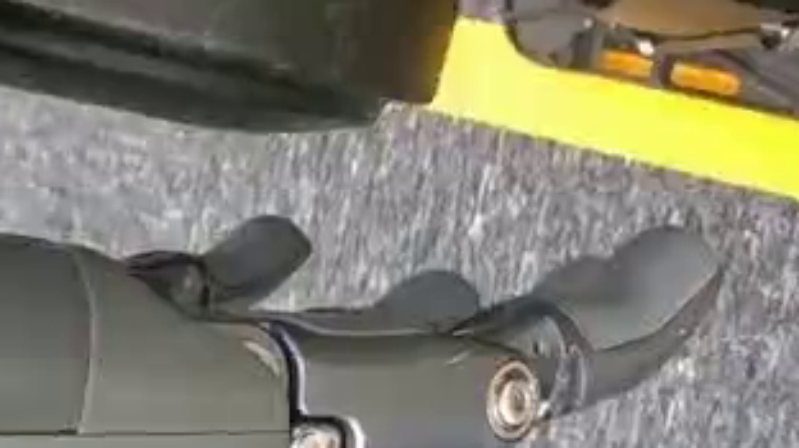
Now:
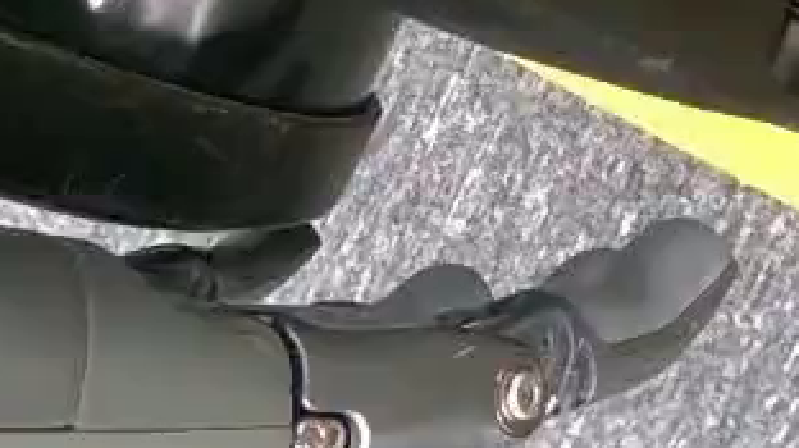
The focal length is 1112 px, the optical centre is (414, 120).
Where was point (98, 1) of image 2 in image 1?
moved
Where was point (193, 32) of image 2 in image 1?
moved
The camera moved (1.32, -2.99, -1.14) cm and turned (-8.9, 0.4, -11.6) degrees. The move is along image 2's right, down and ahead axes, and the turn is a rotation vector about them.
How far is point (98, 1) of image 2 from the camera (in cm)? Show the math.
In image 1: it moved, so can't triangulate
Depth ≈ 11.6 cm
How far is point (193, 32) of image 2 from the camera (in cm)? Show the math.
In image 1: it moved, so can't triangulate
Depth ≈ 12.2 cm
